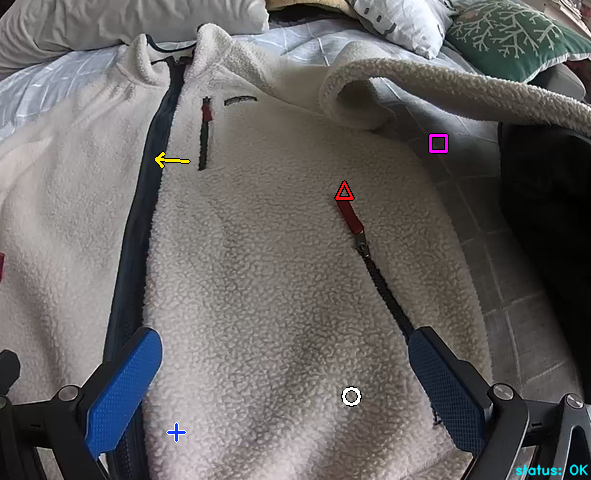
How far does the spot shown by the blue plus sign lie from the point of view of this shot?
14.4 cm.
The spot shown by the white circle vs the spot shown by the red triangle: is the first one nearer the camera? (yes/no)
Yes.
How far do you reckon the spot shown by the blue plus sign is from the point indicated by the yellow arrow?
27.1 cm.
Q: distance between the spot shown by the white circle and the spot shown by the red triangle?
18.1 cm.
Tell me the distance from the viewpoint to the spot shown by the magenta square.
30.5 cm.
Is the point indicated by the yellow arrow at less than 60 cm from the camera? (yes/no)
Yes.
